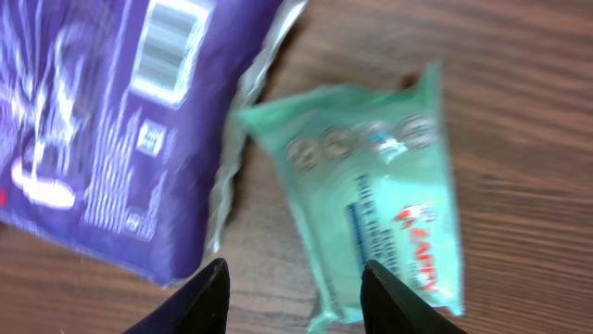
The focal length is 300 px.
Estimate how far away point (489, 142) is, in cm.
14.1
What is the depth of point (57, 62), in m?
0.099
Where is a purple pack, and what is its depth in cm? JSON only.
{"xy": [122, 69], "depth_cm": 9.7}
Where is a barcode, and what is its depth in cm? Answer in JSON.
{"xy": [176, 22], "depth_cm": 9.2}
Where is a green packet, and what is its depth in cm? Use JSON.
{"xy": [353, 138], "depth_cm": 11.8}
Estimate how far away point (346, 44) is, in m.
0.140
